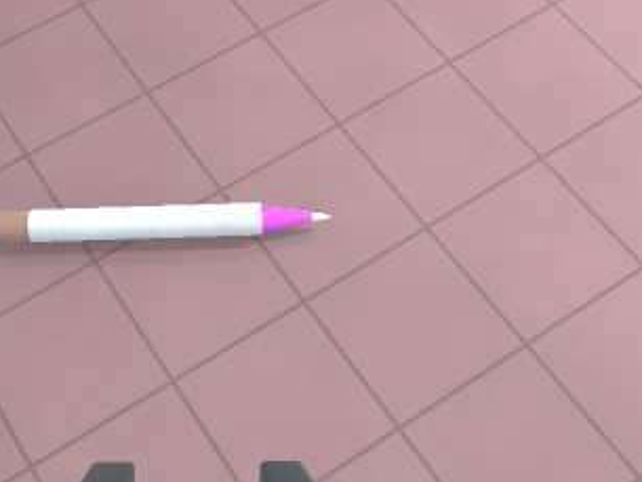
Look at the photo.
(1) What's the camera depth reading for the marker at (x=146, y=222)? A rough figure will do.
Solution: Roughly 35cm from the viewpoint.
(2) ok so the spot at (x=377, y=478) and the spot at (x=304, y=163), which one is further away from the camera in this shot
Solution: The spot at (x=304, y=163) lies farther out.
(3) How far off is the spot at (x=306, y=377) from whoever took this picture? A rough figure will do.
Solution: About 34cm from the camera.
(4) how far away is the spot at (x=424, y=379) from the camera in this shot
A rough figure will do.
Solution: That's 34cm.
